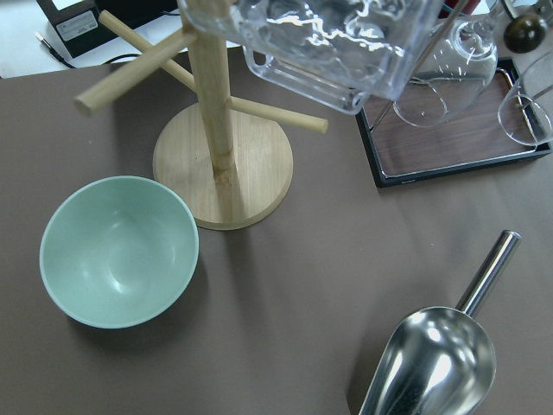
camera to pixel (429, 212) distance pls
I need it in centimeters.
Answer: 43.8 centimeters
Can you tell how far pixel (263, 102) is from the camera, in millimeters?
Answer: 462 millimeters
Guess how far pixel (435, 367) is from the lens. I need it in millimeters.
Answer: 369 millimeters
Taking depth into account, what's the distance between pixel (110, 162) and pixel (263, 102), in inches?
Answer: 7.2 inches
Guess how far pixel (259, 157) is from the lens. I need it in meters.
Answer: 0.431 meters
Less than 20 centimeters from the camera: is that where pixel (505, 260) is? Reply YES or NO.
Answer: NO
